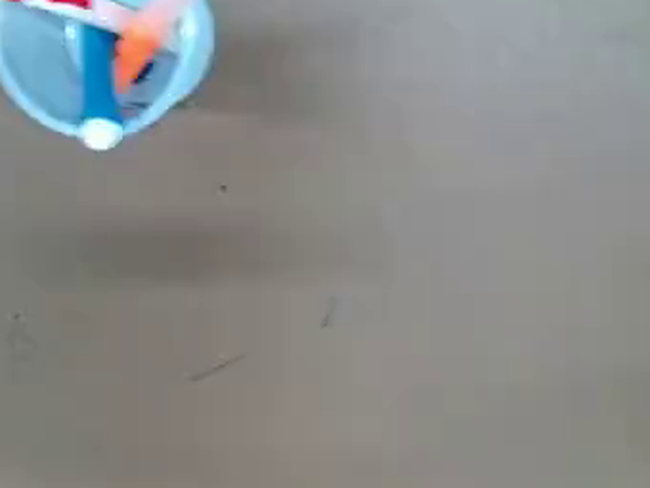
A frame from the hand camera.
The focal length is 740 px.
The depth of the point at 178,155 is 42.1 cm.
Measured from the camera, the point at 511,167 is 42.3 cm away.
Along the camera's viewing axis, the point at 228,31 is 40.4 cm out.
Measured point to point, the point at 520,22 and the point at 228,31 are 15.6 cm apart.
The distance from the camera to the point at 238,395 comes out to 45.9 cm.
